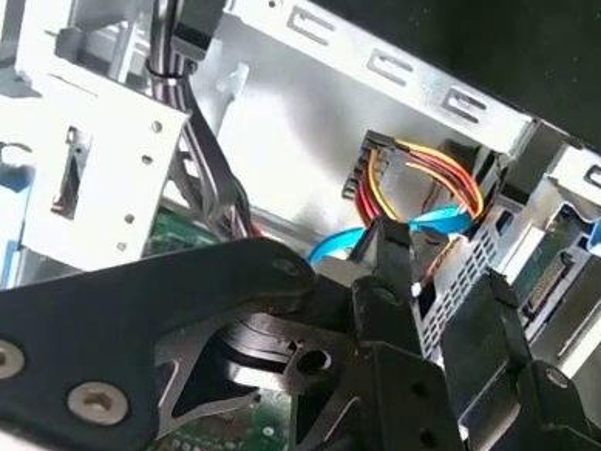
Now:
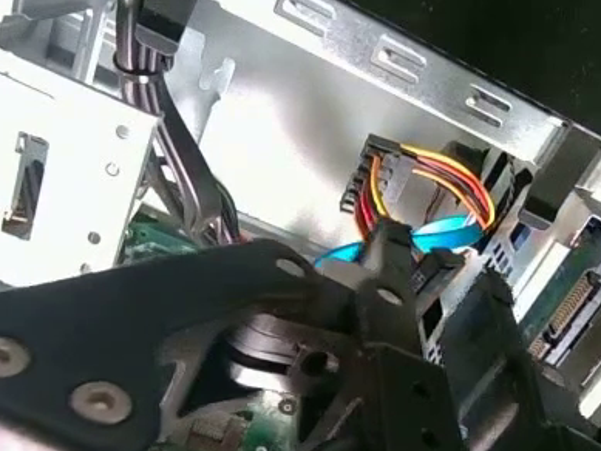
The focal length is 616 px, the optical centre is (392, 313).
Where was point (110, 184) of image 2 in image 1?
[144, 172]
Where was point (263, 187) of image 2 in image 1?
[272, 182]
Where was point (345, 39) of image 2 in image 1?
[346, 48]
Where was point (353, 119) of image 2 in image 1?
[354, 117]
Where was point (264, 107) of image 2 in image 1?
[275, 106]
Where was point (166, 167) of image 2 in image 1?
[188, 161]
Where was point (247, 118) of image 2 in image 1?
[260, 116]
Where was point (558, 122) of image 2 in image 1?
[528, 119]
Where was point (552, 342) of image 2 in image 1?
[530, 316]
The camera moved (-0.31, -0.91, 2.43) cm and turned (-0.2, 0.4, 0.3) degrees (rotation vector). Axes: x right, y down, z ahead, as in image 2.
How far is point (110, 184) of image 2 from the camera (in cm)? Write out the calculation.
Same point in image 1: (144, 172)
Lens distortion: small
Corrected for the turn = (144, 172) rotated by (0.2, -0.4, -0.3) degrees = (138, 171)
Disparity in x = 138 - 110 = 28 px
Pixels from centre = 138 - 392 = -254 px
Depth = (focal length * move right - pixels from centre * move ahead) / disparity = (616 * (-0.31) - (-254) * 2.43) / 28 = (-190.96 - (-617.22)) / 28 = 426.26 / 28 = 15.2 cm
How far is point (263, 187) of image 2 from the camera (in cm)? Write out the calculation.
Same point in image 1: (272, 182)
Lens distortion: small
Corrected for the turn = (272, 182) rotated by (0.2, -0.4, -0.3) degrees = (267, 180)
Disparity in y = 180 - 187 = -7 px, too small to triangulate
Depth ~ 32.2 cm
